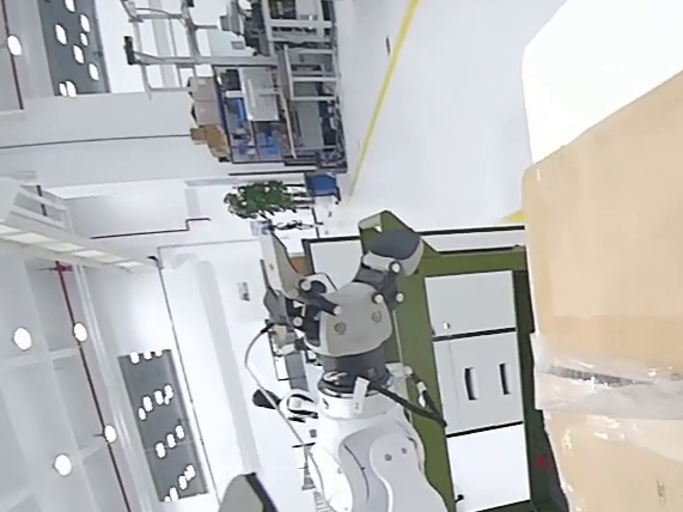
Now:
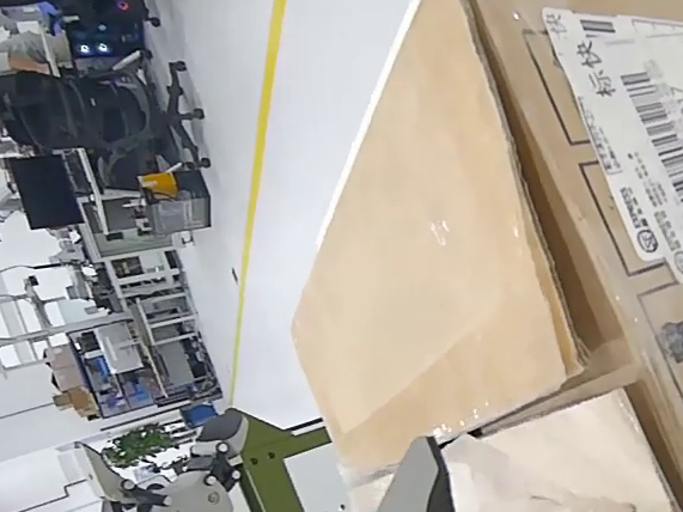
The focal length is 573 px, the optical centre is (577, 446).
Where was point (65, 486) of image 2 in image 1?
[186, 219]
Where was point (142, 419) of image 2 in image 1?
[268, 173]
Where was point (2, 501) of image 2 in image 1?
[129, 219]
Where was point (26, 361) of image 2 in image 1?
[171, 86]
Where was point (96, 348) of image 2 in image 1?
[237, 89]
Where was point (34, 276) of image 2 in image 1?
out of view
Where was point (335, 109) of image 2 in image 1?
out of view
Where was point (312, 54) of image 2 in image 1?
out of view
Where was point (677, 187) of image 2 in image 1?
out of view
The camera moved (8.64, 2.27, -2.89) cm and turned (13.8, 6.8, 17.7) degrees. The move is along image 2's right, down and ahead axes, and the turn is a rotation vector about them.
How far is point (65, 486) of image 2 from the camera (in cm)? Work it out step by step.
Same point in image 1: (186, 219)
Lens distortion: too large to triangulate
Depth by eye ≈ 574.6 cm
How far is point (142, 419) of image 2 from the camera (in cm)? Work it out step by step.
Same point in image 1: (268, 173)
Lens distortion: too large to triangulate
Depth by eye ≈ 567.6 cm
